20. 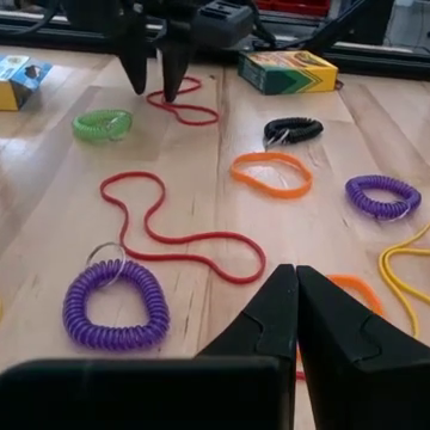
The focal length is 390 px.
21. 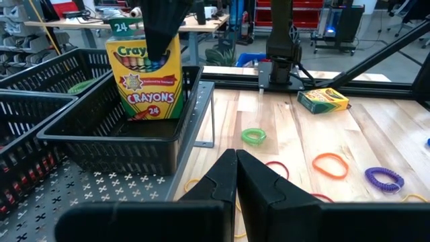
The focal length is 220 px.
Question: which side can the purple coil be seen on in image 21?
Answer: right

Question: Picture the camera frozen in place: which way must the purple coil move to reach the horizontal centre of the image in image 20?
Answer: right

